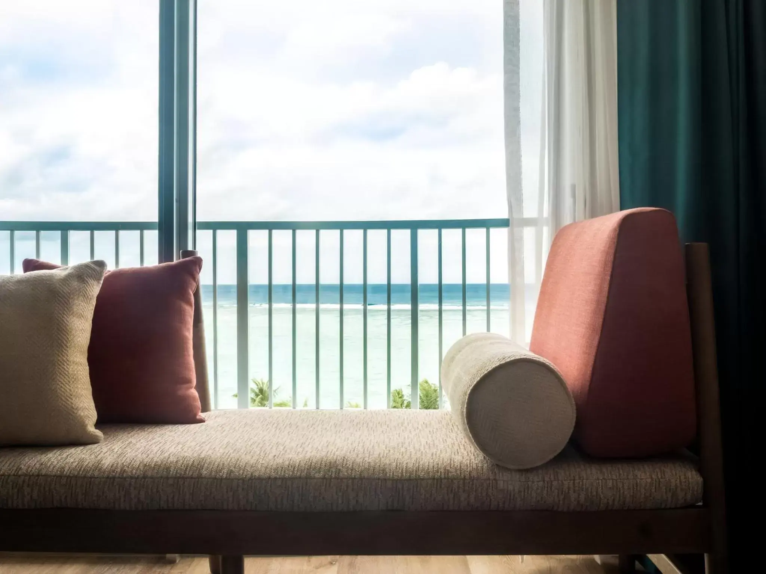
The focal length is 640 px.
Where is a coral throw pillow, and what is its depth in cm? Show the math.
Pixel: (619, 331)
Endpoints: (606, 216), (638, 455)
Apparent size = sqrt((638 - 606)^2 + (455 - 216)^2) = 241 px
True size: about 50.5 cm
Distance from the camera = focal length * true size / apparent size = 640 * 50.5 / 241 = 134.1 cm
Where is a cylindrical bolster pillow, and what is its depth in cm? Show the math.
Pixel: (507, 400)
Endpoints: (455, 343), (556, 454)
Apparent size = sqrt((556 - 455)^2 + (454 - 343)^2) = 150 px
True size: about 30.8 cm
Distance from the camera = focal length * true size / apparent size = 640 * 30.8 / 150 = 131.4 cm
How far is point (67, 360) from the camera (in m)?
1.48
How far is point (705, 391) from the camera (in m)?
1.35
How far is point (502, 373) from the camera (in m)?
1.32
